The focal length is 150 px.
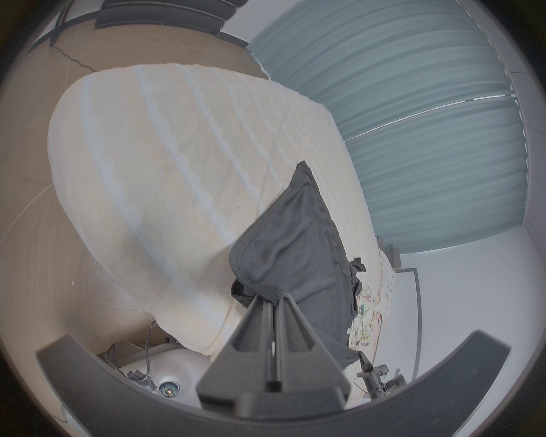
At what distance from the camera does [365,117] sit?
1.138m

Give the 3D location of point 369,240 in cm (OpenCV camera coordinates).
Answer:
(74.6, 16.6, 101.7)

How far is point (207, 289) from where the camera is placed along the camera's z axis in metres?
0.147

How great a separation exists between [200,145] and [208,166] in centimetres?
3.1

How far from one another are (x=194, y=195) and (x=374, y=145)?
67.78 inches

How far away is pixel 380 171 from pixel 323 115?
1.030 m

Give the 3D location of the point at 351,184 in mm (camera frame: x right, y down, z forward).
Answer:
(485, -211, 841)

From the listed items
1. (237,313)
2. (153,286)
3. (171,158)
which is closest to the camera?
(153,286)

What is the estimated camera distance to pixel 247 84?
265mm

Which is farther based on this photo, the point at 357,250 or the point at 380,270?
the point at 380,270

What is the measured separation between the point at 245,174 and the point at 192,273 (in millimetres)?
157

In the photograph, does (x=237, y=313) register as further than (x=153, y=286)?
Yes

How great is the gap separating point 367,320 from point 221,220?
29.30 inches

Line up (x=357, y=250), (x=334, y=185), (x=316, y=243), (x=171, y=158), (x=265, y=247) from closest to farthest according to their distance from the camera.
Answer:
1. (x=171, y=158)
2. (x=265, y=247)
3. (x=316, y=243)
4. (x=334, y=185)
5. (x=357, y=250)

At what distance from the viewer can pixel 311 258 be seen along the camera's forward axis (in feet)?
0.992

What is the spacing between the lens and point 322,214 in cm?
38.1

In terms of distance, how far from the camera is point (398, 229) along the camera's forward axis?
5.178 ft

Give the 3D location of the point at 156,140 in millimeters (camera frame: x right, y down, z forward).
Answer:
(-130, -88, 127)

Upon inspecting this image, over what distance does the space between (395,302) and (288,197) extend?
6.163ft

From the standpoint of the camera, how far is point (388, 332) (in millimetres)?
1015

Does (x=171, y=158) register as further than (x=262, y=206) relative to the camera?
No

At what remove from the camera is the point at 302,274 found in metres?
0.271

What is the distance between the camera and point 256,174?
239mm
